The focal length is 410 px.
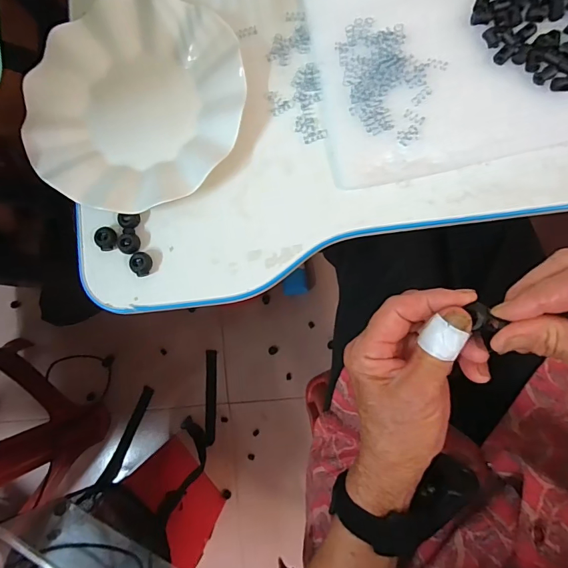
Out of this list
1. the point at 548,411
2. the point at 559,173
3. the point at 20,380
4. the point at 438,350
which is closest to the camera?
the point at 438,350

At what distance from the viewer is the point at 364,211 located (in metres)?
0.325

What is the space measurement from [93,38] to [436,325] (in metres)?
0.357

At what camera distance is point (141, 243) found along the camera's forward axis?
1.078ft

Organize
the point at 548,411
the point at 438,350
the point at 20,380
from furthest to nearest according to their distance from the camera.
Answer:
the point at 20,380, the point at 548,411, the point at 438,350

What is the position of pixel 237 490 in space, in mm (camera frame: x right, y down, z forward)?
(-110, 470, 945)

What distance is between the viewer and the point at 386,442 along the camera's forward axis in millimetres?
260

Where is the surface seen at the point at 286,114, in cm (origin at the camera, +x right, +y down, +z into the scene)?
(0.1, -14.0, 32.9)

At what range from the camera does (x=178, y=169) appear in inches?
12.72

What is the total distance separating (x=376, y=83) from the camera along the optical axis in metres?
0.315

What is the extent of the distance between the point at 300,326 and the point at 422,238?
519 millimetres

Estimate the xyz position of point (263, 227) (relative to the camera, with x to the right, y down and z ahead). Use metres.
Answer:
(-0.017, -0.046, 0.327)

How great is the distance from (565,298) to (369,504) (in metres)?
0.177

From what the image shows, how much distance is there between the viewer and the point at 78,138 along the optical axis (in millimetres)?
333

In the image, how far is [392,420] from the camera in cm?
25.6

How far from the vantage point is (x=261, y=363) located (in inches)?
38.00

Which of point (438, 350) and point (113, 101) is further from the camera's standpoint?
point (113, 101)

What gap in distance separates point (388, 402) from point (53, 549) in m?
0.603

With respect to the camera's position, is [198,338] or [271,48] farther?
[198,338]

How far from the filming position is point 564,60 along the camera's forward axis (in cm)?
30.6

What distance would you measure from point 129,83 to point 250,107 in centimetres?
11.2

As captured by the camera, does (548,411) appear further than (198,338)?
No

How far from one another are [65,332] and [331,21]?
3.122 ft
